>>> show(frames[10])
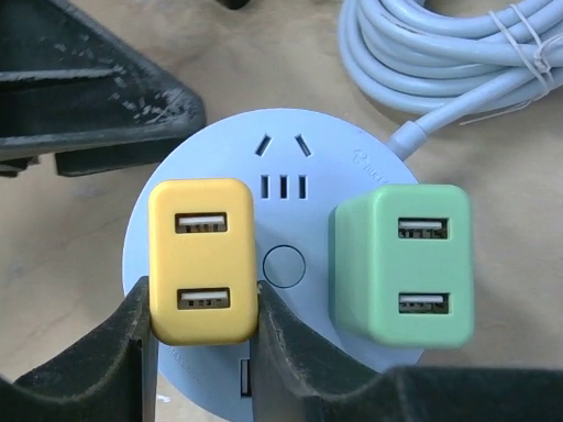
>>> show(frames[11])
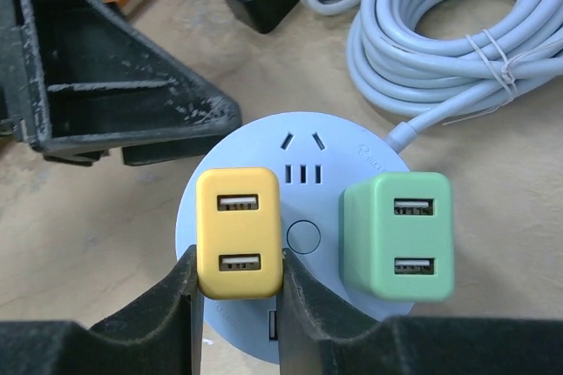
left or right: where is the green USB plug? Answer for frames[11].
right
